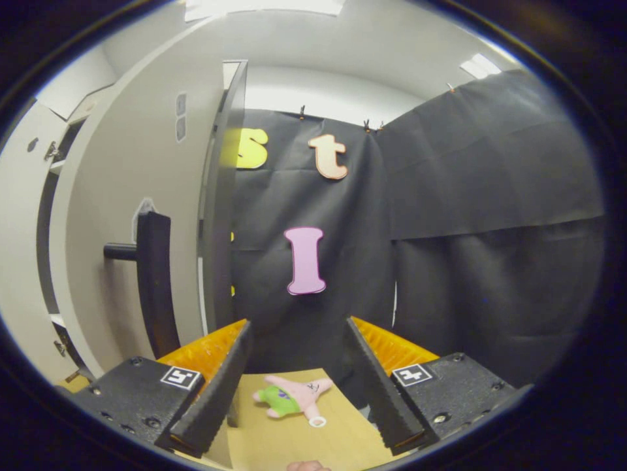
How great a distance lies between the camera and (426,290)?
76.0 centimetres

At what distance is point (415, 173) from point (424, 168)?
5.4 centimetres

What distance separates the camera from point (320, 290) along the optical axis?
2.659 ft

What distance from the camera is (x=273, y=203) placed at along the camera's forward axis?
82.1cm

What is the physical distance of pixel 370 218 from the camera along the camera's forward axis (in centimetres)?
95.3

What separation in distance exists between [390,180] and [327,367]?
107.5 centimetres

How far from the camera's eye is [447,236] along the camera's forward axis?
0.67m

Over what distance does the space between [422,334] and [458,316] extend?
0.22m

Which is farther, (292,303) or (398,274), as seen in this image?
(398,274)

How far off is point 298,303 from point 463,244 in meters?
0.69

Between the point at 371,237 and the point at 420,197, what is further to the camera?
the point at 371,237

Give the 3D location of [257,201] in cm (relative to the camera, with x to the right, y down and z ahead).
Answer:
(-22.5, -15.8, 80.8)

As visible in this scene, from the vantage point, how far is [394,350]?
9.4cm

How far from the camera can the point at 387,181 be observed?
970 mm

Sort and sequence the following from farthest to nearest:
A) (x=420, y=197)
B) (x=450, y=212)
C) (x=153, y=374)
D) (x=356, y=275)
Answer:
(x=356, y=275) → (x=420, y=197) → (x=450, y=212) → (x=153, y=374)

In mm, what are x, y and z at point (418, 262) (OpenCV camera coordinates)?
(453, 127, 809)

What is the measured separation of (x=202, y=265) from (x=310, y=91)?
1337mm

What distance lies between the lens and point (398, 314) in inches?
35.21

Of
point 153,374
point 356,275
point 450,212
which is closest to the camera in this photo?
point 153,374

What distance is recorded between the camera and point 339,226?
890 millimetres

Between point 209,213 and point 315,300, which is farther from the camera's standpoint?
point 315,300

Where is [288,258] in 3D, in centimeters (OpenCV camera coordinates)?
(-9.8, 10.3, 80.8)

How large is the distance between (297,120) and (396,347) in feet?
3.83
